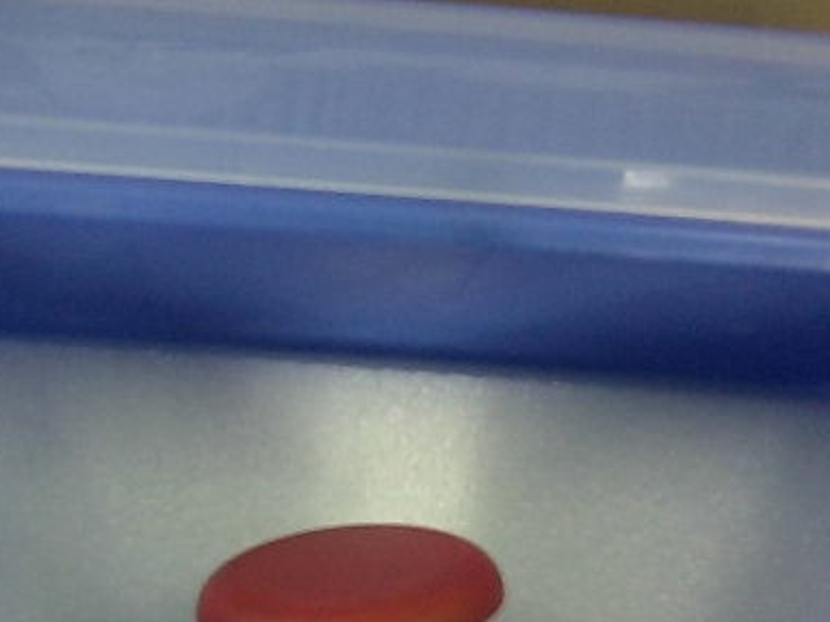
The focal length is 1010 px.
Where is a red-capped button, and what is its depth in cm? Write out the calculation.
Location: (345, 612)
Opposite edges: (198, 610), (495, 610)
Size in pixels = 495 − 198 = 297 px
True size ≈ 4.1 cm
Depth = focal length × true size ÷ size in pixels = 1010 × 4.1 ÷ 297 = 13.9 cm
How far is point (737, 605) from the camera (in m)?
0.17
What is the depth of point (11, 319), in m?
0.16
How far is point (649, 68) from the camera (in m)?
0.14
